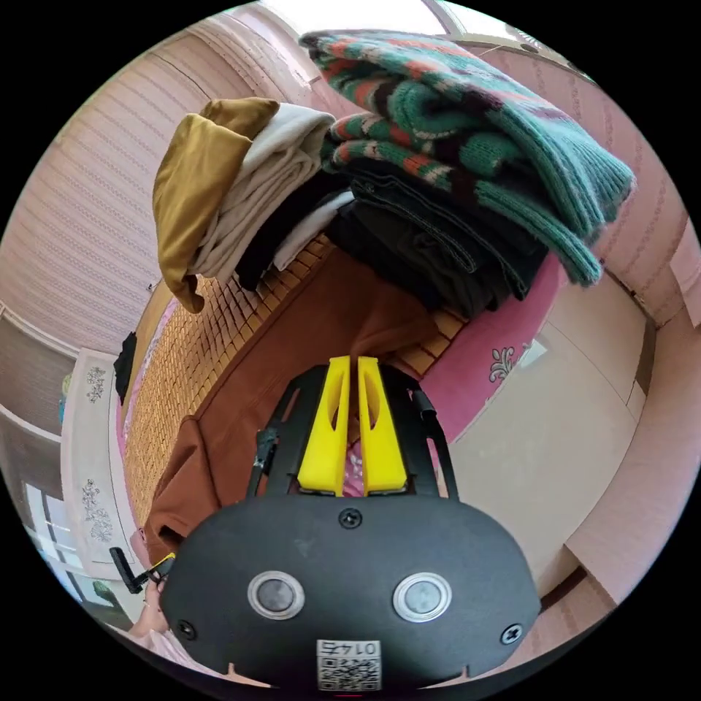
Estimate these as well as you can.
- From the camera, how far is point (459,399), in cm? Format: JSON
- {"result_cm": 21.4}
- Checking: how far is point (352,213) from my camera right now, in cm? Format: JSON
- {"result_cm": 25.9}
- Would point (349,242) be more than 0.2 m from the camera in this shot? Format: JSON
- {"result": true}
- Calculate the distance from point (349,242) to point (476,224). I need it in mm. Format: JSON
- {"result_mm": 190}
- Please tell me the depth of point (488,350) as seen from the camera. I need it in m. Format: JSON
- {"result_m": 0.207}
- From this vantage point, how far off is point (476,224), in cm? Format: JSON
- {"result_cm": 12.9}
